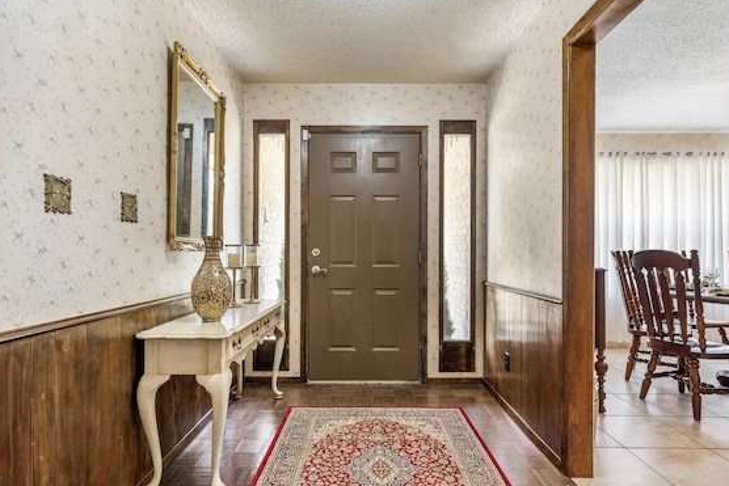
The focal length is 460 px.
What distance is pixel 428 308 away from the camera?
3877 millimetres

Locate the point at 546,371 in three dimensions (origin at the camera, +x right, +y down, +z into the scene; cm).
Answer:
(98, 70, 251)

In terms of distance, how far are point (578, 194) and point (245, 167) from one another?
2636 mm

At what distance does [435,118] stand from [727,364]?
11.9ft

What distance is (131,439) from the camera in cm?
199

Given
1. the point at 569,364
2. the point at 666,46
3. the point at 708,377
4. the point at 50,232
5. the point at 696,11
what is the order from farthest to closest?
the point at 708,377, the point at 666,46, the point at 696,11, the point at 569,364, the point at 50,232

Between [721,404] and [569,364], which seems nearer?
[569,364]

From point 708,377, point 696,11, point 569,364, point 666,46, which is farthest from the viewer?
point 708,377

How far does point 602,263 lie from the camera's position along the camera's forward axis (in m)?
5.32

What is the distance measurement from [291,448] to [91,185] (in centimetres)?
167

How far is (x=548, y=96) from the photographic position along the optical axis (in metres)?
2.54

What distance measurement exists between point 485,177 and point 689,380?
82.7 inches

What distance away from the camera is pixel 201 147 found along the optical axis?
2765 mm

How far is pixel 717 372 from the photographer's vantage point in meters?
3.76

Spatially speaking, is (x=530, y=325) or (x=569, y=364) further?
(x=530, y=325)

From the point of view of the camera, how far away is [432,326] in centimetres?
388

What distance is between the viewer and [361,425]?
9.32 ft

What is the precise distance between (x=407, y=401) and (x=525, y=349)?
98 cm

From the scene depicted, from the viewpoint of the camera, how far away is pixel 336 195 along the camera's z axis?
12.7ft

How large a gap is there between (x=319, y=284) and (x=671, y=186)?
4.22 metres

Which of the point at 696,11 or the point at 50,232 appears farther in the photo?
the point at 696,11

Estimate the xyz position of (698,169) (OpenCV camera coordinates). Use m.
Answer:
(3.79, -0.83, 5.28)

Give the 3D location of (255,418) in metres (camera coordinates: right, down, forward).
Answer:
(-0.71, 1.14, 3.00)
